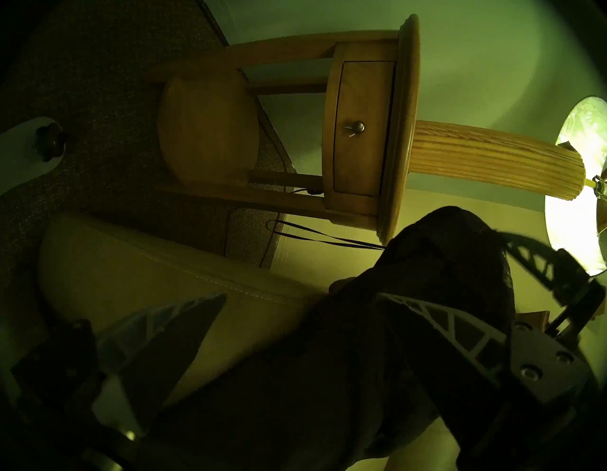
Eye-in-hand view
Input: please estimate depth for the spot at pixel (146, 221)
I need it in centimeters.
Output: 60.6 centimeters, roughly.
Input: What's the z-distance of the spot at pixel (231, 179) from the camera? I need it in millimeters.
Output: 735 millimeters, roughly.
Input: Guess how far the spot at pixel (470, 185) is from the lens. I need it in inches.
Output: Somewhere near 44.6 inches.
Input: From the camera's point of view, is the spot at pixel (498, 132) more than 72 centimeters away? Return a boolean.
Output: False
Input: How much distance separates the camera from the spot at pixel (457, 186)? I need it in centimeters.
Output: 118.0 centimeters.
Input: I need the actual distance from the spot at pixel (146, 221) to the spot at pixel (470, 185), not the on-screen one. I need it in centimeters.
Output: That's roughly 145.1 centimeters.
